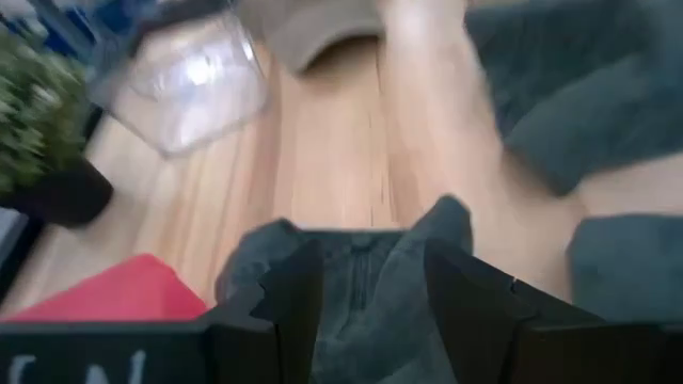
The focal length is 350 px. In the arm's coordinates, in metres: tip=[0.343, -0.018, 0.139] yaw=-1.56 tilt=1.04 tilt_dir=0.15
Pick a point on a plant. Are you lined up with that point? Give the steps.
Plant: pixel (41, 76)
Spot straight below the gripper: (414, 360)
Gap right in the picture ~ -0.257 m
Gap up in the picture ~ 0.190 m
Picture right, in the arm's axes = (cos(yaw), sin(yaw)) = (cos(-1.56), sin(-1.56)) = (0.011, -1.000)
Picture up, in the arm's axes = (-sin(yaw), cos(yaw)) = (1.000, 0.011)
Move = gap right * picture right + gap up * picture up = -0.257 * (0.011, -1.000) + 0.190 * (1.000, 0.011) = (0.187, 0.259) m
New position = tip + move = (0.343, -0.018) + (0.187, 0.259) = (0.530, 0.241) m
Length of the move = sqrt(0.187**2 + 0.259**2) = 0.319 m
Lined up (within 0.02 m)? 0.319 >= 0.02, so no
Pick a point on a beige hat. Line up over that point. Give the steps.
Beige hat: pixel (300, 26)
Spot straight below the gripper: (414, 360)
Gap right in the picture ~ -0.089 m
Gap up in the picture ~ 0.379 m
Picture right, in the arm's axes = (cos(yaw), sin(yaw)) = (cos(-1.56), sin(-1.56)) = (0.011, -1.000)
Picture up, in the arm's axes = (-sin(yaw), cos(yaw)) = (1.000, 0.011)
Move = gap right * picture right + gap up * picture up = -0.089 * (0.011, -1.000) + 0.379 * (1.000, 0.011) = (0.378, 0.093) m
New position = tip + move = (0.343, -0.018) + (0.378, 0.093) = (0.721, 0.075) m
Length of the move = sqrt(0.378**2 + 0.093**2) = 0.389 m
Lined up already (within 0.02 m)? 0.389 >= 0.02, so no
